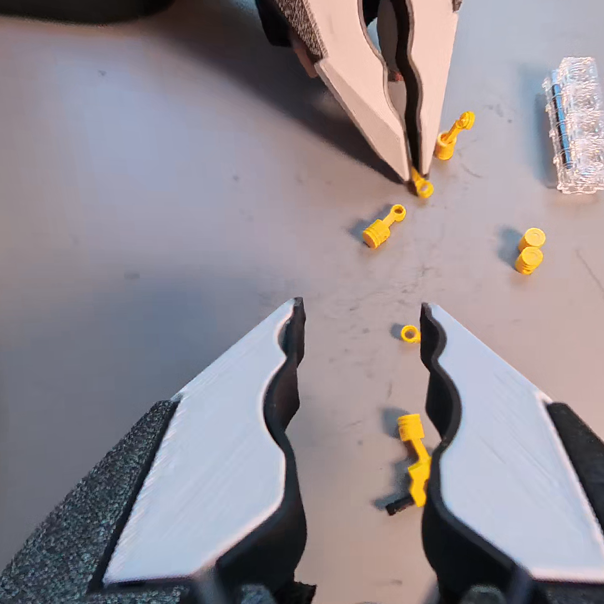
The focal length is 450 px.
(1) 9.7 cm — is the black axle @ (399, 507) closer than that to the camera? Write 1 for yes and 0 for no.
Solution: 0
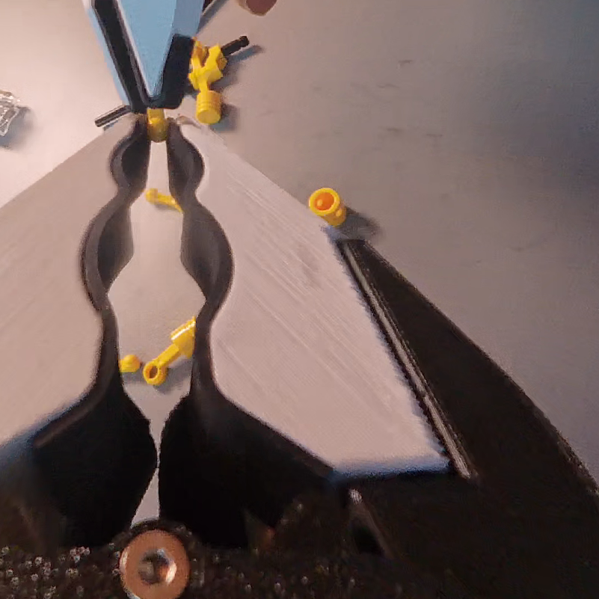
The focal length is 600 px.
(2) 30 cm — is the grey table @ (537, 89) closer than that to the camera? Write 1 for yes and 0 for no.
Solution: 1
